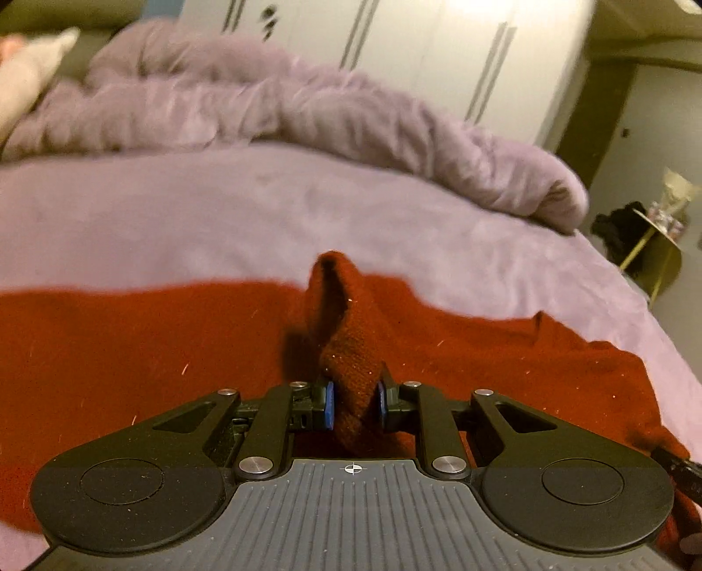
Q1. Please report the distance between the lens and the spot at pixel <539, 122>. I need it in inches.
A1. 62.8 in

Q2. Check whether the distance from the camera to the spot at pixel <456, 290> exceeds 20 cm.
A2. Yes

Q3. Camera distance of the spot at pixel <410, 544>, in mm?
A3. 41 mm

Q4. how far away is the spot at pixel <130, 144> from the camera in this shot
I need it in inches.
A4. 16.2 in

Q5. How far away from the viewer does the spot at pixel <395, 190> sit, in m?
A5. 0.574 m

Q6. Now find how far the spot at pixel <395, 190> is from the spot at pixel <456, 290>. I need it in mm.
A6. 300 mm

